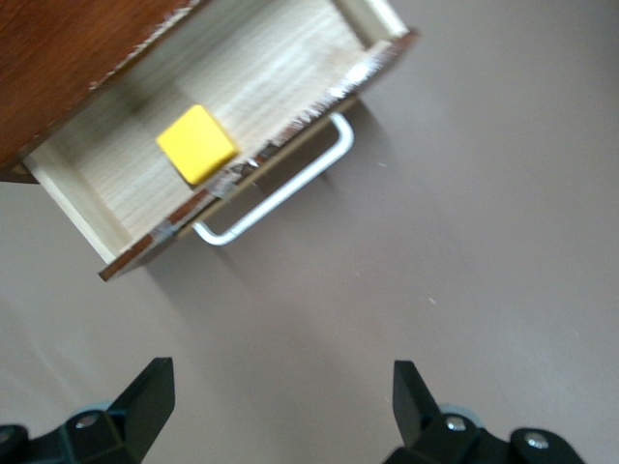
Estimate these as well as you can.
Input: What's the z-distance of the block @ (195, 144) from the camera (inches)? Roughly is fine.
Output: 12 inches, roughly.
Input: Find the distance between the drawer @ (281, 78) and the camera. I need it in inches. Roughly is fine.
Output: Estimated at 14 inches.
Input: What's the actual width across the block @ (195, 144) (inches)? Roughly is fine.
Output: That'd be about 2 inches.
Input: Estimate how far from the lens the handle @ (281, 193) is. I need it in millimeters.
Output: The camera is 339 millimeters from the handle @ (281, 193).
